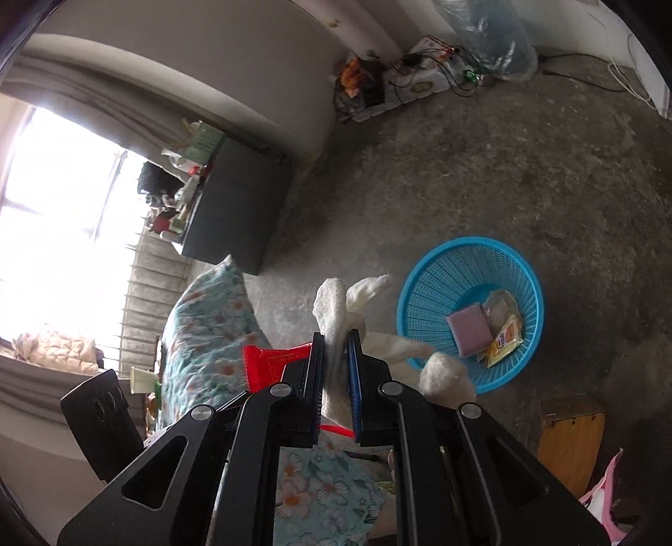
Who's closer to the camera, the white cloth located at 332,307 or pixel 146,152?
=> The white cloth located at 332,307
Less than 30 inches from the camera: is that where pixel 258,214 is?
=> No
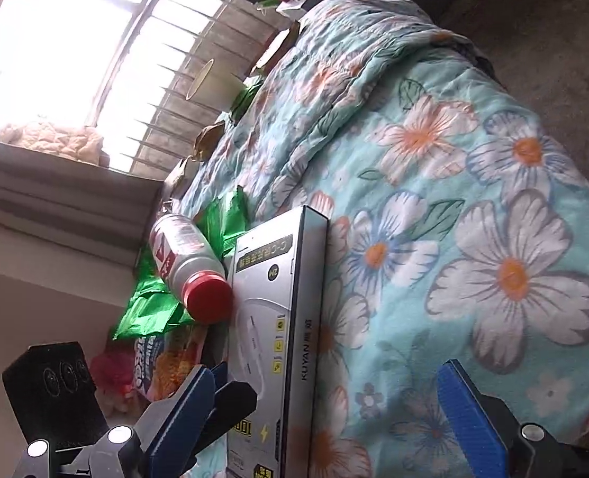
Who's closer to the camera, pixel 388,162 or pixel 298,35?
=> Pixel 388,162
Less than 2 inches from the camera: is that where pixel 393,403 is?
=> No
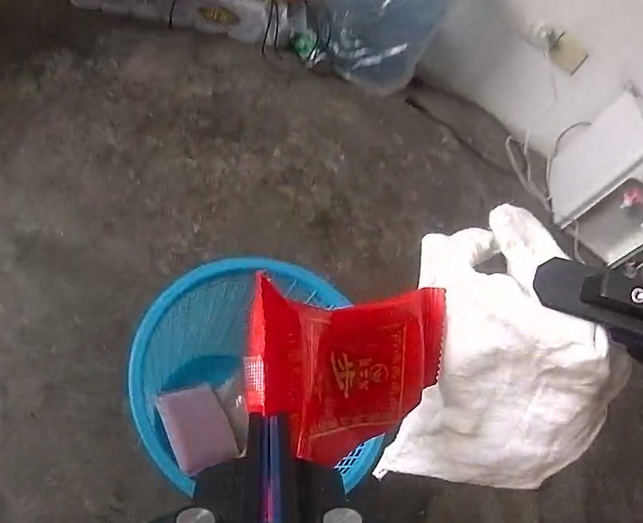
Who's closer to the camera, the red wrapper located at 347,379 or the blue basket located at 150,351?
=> The red wrapper
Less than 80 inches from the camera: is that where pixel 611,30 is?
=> Yes
